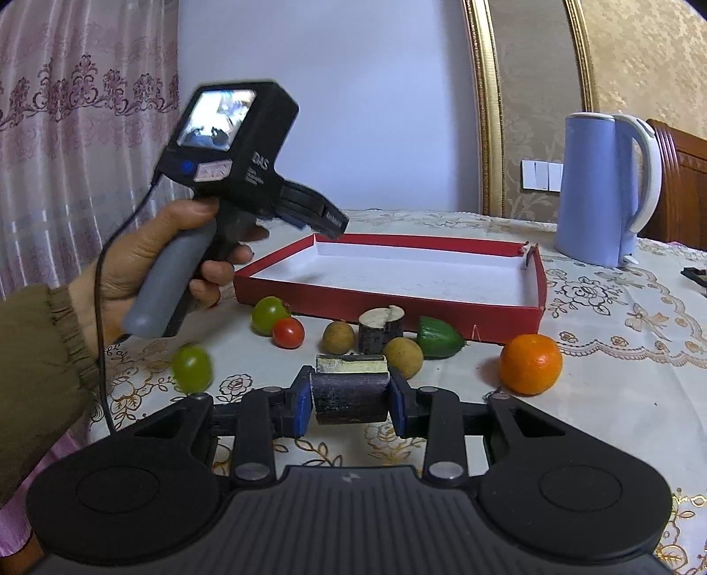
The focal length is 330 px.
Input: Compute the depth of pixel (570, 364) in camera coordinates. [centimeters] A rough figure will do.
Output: Around 21 cm.
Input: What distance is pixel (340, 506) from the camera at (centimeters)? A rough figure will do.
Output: Approximately 5 cm.
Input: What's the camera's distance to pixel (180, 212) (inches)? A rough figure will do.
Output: The depth is 7 in.
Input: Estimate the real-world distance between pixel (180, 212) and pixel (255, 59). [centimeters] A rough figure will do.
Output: It comes to 125 cm.
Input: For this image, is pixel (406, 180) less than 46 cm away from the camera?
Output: No
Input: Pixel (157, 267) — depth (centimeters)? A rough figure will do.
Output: That's 18 cm.
